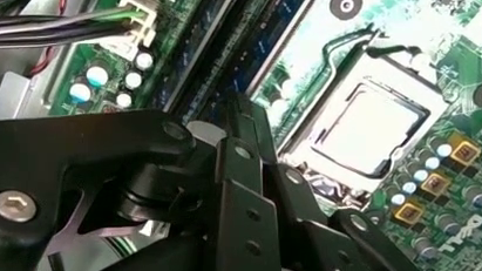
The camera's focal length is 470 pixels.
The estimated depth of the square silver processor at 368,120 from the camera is 0.189 m.
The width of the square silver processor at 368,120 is 0.054 m.
